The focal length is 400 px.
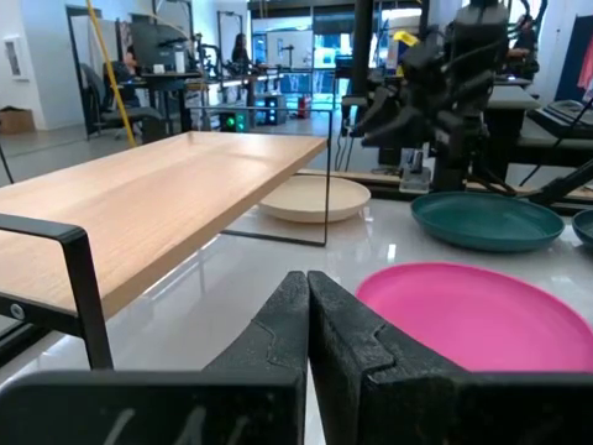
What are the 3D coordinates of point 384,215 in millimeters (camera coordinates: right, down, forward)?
(144, -11, 669)

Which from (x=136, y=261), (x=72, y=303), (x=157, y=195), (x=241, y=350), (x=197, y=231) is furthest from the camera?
(x=157, y=195)

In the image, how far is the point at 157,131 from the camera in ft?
11.947

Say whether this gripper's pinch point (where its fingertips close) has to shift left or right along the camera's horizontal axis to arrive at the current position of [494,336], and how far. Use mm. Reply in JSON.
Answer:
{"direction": "right", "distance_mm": 176}

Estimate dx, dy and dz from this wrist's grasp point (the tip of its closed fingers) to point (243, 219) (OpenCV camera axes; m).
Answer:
(-0.089, -0.025, 0.541)

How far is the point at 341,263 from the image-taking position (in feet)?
1.667

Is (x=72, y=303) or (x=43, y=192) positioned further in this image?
(x=43, y=192)

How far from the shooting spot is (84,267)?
16.0 cm

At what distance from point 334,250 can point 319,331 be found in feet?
1.531

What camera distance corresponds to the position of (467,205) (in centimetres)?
65.7

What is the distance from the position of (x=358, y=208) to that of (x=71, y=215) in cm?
45.4

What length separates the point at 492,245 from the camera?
1.721 feet

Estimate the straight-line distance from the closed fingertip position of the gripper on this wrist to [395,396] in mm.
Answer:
63

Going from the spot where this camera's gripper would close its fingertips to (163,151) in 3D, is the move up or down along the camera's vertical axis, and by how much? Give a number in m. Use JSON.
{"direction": "up", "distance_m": 0.102}

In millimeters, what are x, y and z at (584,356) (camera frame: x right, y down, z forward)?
(229, 107, 331)

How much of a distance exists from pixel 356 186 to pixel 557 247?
0.311 m

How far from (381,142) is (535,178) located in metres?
0.528

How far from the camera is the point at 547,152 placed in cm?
93.6

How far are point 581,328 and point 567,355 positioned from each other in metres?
0.037

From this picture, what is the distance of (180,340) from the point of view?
36.3 centimetres

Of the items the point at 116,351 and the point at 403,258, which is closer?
the point at 116,351

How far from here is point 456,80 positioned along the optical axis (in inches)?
21.12

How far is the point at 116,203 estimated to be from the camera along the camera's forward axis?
0.899 ft

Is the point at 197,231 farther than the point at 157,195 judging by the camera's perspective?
No

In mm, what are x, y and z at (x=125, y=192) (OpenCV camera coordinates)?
(-131, -23, 296)

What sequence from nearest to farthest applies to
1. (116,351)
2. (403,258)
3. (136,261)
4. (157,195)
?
(136,261), (157,195), (116,351), (403,258)

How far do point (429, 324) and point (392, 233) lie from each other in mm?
232
